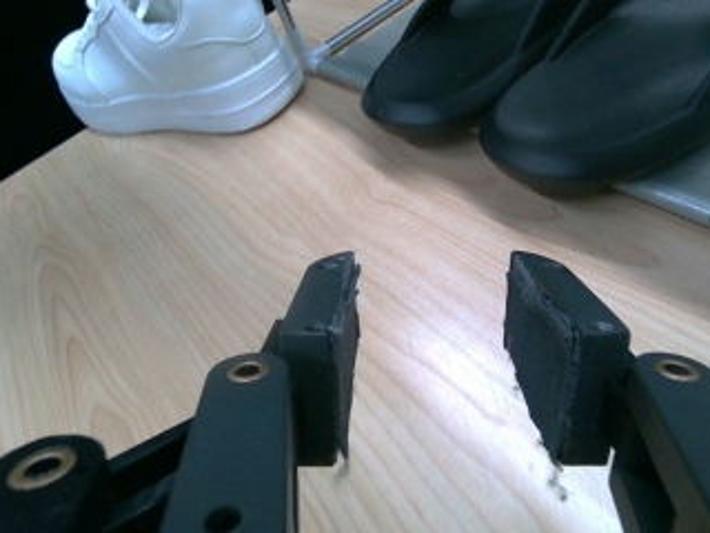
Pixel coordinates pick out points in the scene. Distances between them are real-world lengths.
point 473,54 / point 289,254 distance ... 6 in
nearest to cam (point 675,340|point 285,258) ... Point 675,340
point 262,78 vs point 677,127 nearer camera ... Point 677,127
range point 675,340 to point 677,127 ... 3 in
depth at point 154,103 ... 15 in
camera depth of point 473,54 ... 10 in
